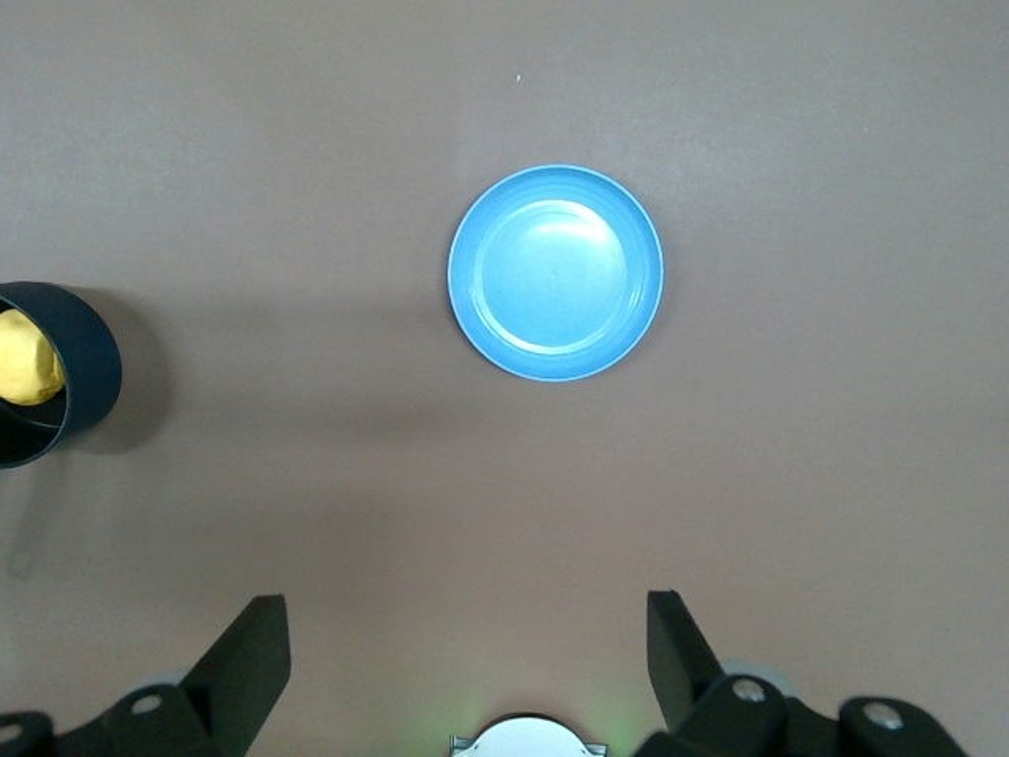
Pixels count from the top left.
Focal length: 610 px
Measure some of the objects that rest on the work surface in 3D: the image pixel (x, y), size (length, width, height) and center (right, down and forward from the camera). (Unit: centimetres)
- blue plate: [555, 273], [19.2, 19.1, 1.8], [4.7, -9.5, 57.0] cm

